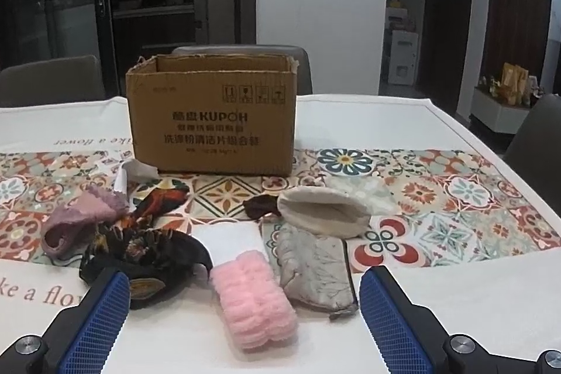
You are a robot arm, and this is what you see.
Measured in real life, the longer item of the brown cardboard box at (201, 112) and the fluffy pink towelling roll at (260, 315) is the brown cardboard box.
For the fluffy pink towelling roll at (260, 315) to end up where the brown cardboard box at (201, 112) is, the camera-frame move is 7.0 centimetres left, 19.5 centimetres up and 21.3 centimetres forward.
